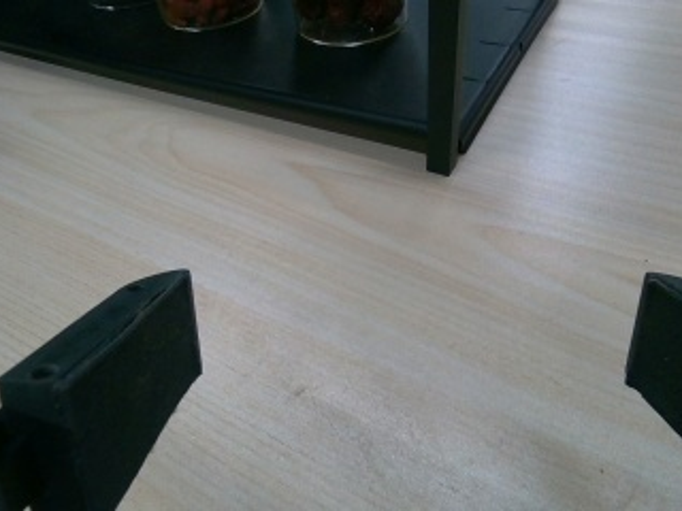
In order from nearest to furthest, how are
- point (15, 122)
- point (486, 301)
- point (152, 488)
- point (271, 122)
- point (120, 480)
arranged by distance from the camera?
1. point (120, 480)
2. point (152, 488)
3. point (486, 301)
4. point (271, 122)
5. point (15, 122)

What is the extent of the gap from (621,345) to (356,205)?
0.102 m

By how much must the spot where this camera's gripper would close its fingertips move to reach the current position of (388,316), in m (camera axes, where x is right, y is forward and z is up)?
(0.000, 0.034, -0.013)

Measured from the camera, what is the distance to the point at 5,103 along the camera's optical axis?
0.880 ft

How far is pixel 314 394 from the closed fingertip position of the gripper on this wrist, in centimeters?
4.5

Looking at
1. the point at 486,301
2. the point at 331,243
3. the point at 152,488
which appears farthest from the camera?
the point at 331,243

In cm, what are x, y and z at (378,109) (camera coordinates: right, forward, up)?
(1.7, 20.8, 6.6)

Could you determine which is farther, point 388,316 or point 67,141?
point 67,141

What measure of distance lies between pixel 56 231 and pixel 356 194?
4.77 inches

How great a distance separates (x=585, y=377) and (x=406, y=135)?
4.43 inches

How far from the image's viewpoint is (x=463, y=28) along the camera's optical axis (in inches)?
5.73

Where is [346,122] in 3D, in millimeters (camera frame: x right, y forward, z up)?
(3, 200, 57)

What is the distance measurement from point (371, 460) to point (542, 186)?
12.2cm

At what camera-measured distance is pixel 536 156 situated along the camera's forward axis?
0.621 feet

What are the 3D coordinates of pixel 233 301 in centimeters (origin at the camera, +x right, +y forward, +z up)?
(-3.6, 15.7, -1.5)

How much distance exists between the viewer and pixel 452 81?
0.512ft

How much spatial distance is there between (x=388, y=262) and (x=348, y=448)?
64 mm

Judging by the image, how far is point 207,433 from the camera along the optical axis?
0.128 metres

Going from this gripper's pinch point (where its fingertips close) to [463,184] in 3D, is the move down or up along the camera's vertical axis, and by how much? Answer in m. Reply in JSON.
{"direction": "up", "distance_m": 0.035}

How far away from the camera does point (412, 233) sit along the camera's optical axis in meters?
0.168

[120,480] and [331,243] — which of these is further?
[331,243]

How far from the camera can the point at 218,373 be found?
0.458ft

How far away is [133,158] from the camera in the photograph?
219mm

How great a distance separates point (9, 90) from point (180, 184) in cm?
15.9

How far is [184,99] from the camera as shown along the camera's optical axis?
25.2 centimetres

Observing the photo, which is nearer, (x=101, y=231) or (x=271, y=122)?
(x=101, y=231)

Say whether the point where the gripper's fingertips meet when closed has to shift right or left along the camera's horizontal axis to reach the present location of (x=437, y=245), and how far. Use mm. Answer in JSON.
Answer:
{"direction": "right", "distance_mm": 19}
